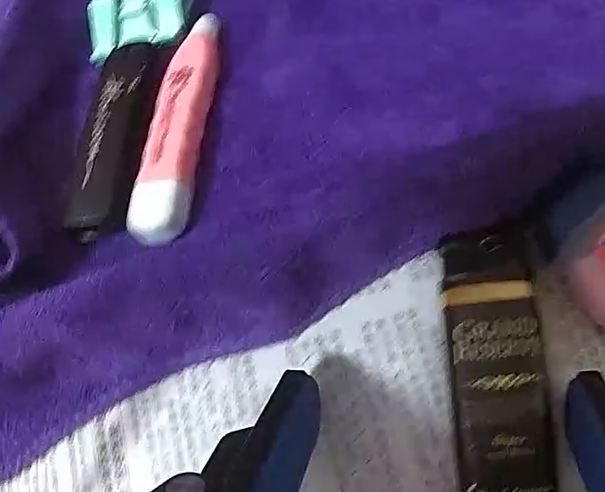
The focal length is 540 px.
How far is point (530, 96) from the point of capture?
5.79 inches

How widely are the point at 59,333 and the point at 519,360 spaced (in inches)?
4.16

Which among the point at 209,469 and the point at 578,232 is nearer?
the point at 209,469

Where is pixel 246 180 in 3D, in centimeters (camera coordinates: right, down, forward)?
(-1.7, -1.9, 15.7)

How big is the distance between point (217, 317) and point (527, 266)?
7.3cm

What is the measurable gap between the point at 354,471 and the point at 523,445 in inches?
1.54

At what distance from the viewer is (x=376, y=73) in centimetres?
16.5

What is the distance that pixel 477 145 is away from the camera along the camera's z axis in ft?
0.344

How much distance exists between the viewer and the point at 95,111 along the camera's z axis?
176mm

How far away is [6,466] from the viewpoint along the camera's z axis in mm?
137

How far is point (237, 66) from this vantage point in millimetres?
182

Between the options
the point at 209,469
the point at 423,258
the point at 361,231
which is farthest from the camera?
the point at 423,258

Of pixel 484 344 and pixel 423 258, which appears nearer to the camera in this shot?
pixel 484 344

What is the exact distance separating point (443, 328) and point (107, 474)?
9.9 cm

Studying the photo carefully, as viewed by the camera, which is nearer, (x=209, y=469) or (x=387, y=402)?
(x=209, y=469)

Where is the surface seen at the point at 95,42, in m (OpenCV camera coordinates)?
(-0.091, -0.082, 0.203)

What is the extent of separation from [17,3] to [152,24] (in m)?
0.076

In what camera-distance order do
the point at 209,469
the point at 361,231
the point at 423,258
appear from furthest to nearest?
1. the point at 423,258
2. the point at 361,231
3. the point at 209,469

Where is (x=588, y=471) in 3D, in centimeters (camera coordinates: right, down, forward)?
(5.2, 4.4, 8.5)

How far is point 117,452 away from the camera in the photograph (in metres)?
0.134

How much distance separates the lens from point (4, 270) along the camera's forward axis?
13.6cm

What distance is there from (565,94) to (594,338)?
0.077 meters

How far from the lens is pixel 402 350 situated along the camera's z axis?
12.7 centimetres
